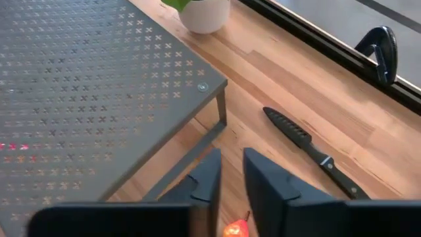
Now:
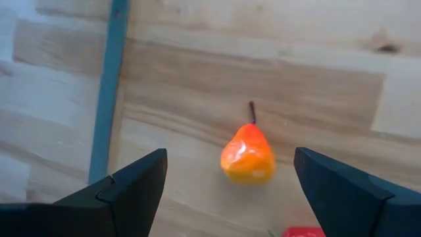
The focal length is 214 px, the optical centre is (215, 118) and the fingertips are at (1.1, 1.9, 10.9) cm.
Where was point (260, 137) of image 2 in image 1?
[247, 228]
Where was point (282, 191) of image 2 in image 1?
out of view
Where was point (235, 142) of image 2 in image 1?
[235, 225]
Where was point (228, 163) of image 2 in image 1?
[230, 233]
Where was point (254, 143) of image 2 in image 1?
[242, 230]
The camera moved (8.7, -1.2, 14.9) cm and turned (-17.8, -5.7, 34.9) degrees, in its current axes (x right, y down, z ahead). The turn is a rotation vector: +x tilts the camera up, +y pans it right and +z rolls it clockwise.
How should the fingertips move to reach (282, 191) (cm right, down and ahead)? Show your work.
Same point in image 1: out of view, so can't triangulate
Depth: about 14.3 cm
Right of the camera = (x - centre x) * depth / focal length = (282 - 215) * 14.3 / 214 = 4.5 cm
Down from the camera = (y - centre y) * depth / focal length = (191 - 118) * 14.3 / 214 = 4.9 cm
From the fingertips = (right, down, depth) - fingertips = (4.5, 4.9, 14.3) - (1.1, 1.9, 10.9) = (3.4, 3.0, 3.4) cm
Between the fingers? no
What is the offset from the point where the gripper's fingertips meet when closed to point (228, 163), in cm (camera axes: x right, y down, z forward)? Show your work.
Same point in image 1: (230, 233)
Lens distortion: small
Corrected for the turn = (230, 233) rotated by (17.8, 5.7, -34.9) degrees = (288, 130)
Parallax in x = 288 - 228 = 60 px
Pixels from centre = 288 - 215 = 73 px
Depth = (focal length * move right - pixels from centre * move ahead) / parallax = (214 * 8.7 - 73 * 14.9) / 60 = (1861.8 - 1087.7) / 60 = 774.1 / 60 = 12.9 cm
Right of the camera = (x - centre x) * depth / focal length = (228 - 215) * 12.9 / 214 = 0.8 cm
Down from the camera = (y - centre y) * depth / focal length = (163 - 118) * 12.9 / 214 = 2.7 cm
From the fingertips = (right, down, depth) - fingertips = (0.8, 2.7, 12.9) - (1.1, 1.9, 10.9) = (-0.3, 0.8, 2.0) cm
Between the fingers? maybe
